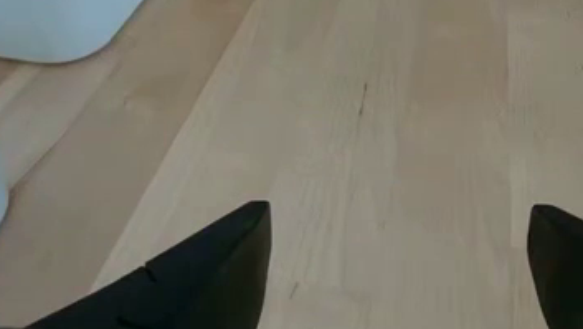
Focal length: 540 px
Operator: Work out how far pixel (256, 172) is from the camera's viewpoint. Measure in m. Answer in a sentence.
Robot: Along the camera's viewing axis, pixel (256, 172) is 0.217 m out.
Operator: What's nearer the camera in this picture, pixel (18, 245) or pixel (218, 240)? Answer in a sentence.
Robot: Between pixel (218, 240) and pixel (18, 245), the nearer to the camera turns out to be pixel (218, 240).
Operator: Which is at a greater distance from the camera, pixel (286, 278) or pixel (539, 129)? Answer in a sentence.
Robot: Of the two, pixel (286, 278) and pixel (539, 129), the farther is pixel (539, 129).
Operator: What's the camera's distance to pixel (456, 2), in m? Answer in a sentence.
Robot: The distance from the camera to pixel (456, 2) is 0.288 m.
